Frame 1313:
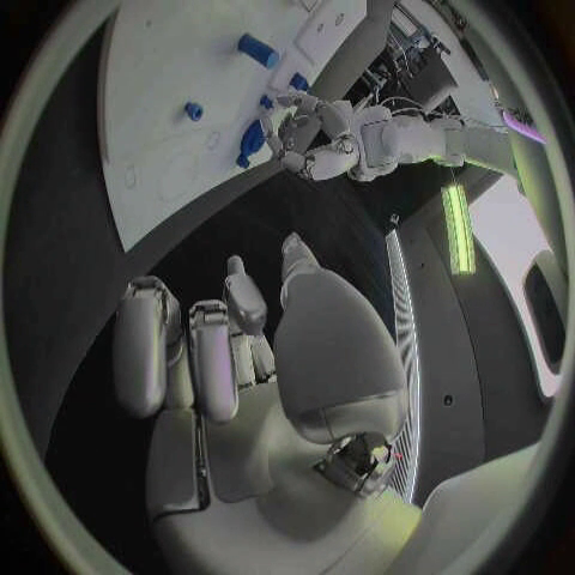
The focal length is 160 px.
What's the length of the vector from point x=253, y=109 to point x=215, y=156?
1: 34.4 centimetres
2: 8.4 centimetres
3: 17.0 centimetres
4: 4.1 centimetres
2: 8.4 centimetres
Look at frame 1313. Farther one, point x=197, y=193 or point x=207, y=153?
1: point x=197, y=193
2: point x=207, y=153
1: point x=197, y=193
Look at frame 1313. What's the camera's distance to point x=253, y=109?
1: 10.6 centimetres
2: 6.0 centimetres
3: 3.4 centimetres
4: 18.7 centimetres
4: 18.7 centimetres
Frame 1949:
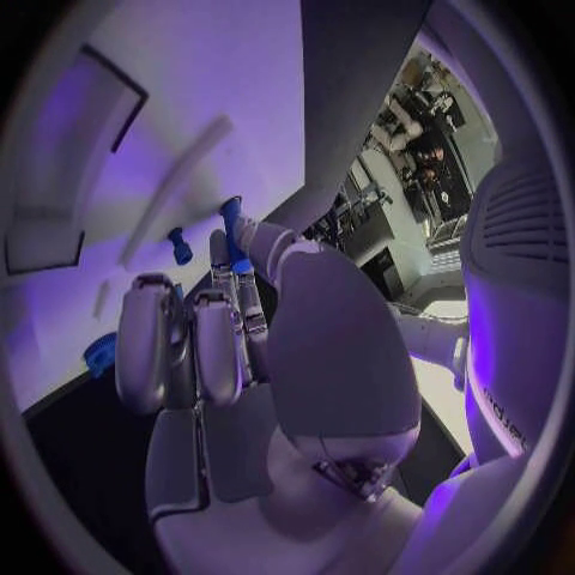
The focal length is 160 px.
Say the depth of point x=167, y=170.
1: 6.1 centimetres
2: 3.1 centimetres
1: 6.1 centimetres
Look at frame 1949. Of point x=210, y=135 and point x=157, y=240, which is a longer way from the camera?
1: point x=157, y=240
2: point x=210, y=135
1: point x=157, y=240
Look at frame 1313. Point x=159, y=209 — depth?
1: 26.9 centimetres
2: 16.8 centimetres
2: 16.8 centimetres
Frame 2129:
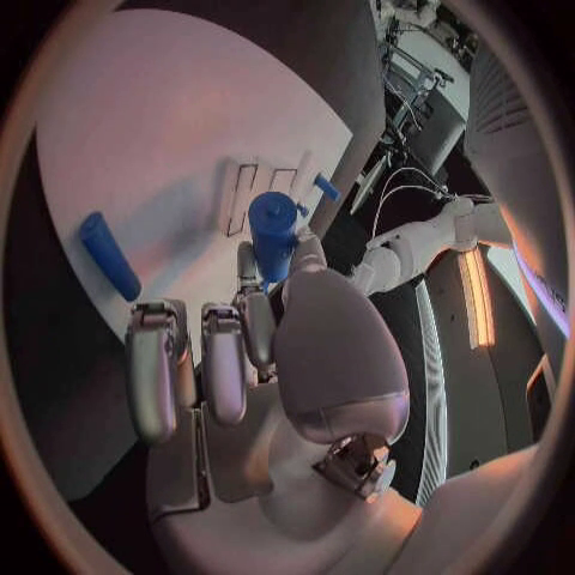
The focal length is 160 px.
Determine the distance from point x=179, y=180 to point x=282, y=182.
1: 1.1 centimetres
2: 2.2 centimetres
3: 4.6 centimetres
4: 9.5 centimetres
4: 9.5 centimetres
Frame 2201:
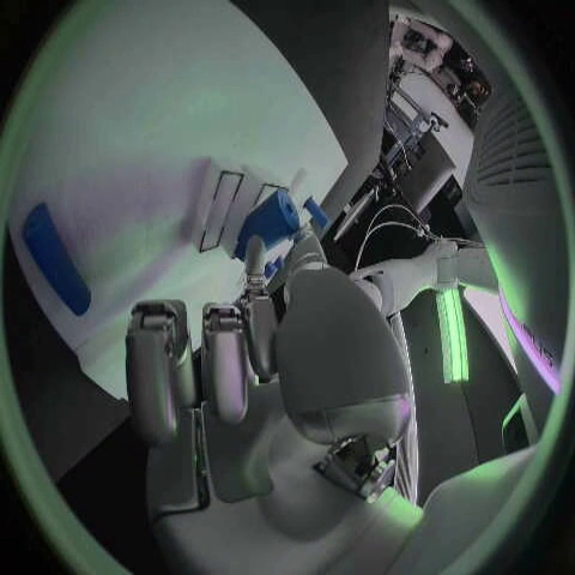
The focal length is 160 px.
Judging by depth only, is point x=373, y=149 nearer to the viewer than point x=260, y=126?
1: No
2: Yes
1: No
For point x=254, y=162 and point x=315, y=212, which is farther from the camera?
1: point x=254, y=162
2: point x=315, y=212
2: point x=315, y=212
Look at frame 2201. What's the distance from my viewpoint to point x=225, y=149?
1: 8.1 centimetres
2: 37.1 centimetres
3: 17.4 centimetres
1: 8.1 centimetres
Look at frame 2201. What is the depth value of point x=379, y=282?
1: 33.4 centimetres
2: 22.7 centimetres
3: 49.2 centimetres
1: 33.4 centimetres
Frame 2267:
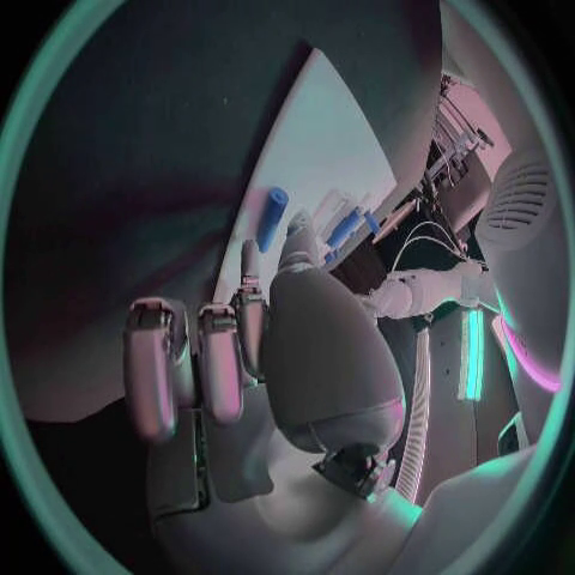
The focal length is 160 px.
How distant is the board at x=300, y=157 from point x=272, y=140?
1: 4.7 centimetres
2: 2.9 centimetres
2: 2.9 centimetres
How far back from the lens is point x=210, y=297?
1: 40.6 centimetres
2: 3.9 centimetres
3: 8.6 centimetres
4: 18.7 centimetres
4: 18.7 centimetres
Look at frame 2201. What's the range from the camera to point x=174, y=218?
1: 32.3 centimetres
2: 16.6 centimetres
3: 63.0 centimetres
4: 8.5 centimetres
4: 8.5 centimetres
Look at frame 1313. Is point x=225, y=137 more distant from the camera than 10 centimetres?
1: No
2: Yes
2: Yes
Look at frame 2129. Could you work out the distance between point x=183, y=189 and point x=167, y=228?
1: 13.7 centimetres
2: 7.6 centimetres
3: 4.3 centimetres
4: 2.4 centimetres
4: 2.4 centimetres
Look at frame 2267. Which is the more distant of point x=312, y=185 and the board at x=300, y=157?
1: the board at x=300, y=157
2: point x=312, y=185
2: point x=312, y=185
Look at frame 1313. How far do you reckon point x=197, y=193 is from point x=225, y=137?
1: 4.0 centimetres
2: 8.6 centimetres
2: 8.6 centimetres
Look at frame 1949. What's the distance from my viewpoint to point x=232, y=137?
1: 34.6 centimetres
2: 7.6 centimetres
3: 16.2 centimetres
2: 7.6 centimetres
